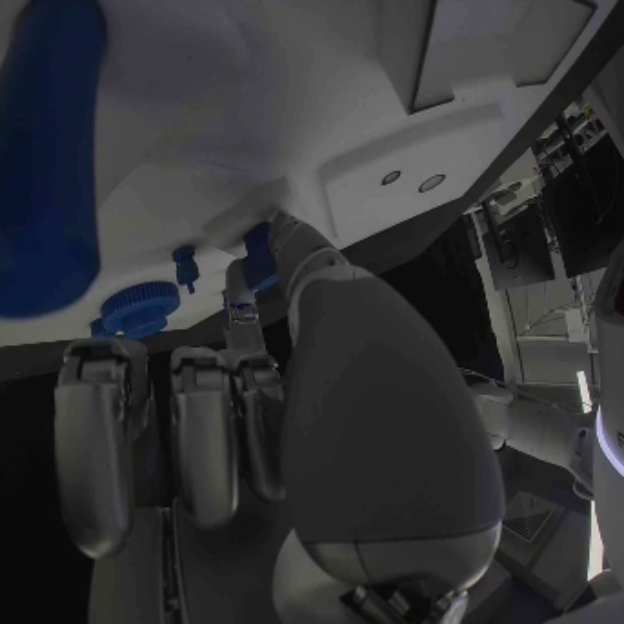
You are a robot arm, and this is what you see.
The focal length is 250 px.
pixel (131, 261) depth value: 11.1cm
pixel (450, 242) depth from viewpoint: 130.3cm
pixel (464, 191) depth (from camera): 23.3cm
